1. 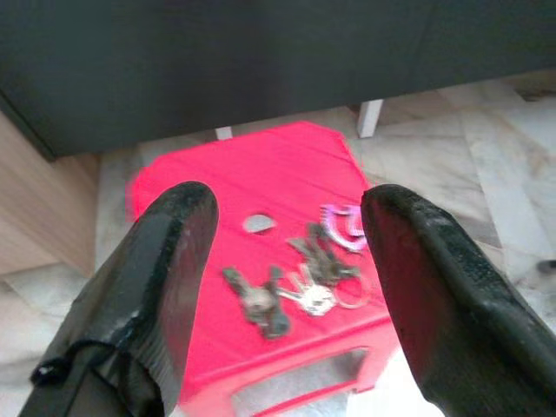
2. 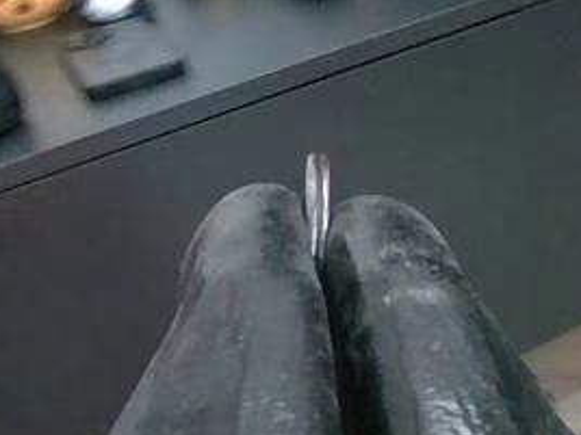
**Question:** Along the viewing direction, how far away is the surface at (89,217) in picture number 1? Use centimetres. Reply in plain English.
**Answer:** 86.2 cm from the camera.

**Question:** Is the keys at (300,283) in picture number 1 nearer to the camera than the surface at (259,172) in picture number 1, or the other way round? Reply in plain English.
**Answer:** The keys at (300,283) in picture number 1 sits closer.

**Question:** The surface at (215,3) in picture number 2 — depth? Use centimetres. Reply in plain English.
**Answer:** Roughly 77.9 cm from the viewpoint.

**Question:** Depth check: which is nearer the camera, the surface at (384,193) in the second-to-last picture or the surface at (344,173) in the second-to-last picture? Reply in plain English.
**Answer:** The surface at (384,193) in the second-to-last picture, I think.

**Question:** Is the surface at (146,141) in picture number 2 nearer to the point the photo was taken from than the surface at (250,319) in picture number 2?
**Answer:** no

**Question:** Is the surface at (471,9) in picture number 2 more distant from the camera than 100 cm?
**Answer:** no

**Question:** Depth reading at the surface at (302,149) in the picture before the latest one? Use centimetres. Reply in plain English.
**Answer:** It's 43.4 cm away.

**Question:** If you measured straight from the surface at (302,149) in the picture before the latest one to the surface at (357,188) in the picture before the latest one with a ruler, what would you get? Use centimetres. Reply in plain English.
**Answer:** Close to 8.6 cm.

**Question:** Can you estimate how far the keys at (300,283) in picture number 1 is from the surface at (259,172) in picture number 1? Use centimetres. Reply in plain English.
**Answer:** Around 14.6 cm, point to point.

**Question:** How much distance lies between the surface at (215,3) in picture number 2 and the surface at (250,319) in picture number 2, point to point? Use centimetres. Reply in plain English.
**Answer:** About 74.4 cm, straight-line.

